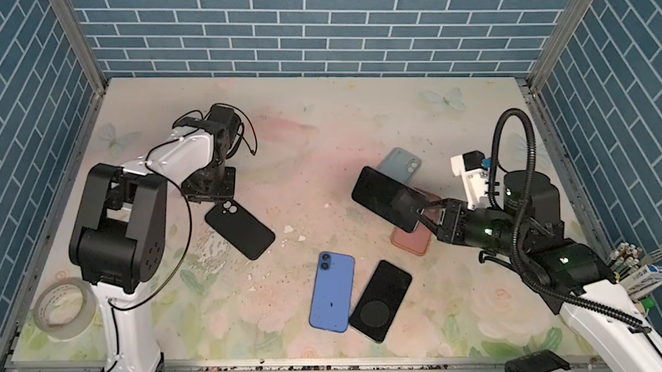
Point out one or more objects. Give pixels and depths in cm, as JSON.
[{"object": "black smartphone", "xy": [374, 311], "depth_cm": 84.9}]
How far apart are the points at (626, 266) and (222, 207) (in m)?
0.744
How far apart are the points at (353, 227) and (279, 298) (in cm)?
21.3
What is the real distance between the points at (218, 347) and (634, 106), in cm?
92.7
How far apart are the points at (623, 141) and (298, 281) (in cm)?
72.3
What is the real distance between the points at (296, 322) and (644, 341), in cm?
53.7
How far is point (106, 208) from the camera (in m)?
0.573
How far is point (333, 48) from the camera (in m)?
1.187
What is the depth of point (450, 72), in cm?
125.7
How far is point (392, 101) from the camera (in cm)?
121.0
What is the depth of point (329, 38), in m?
1.161
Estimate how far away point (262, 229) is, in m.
0.956
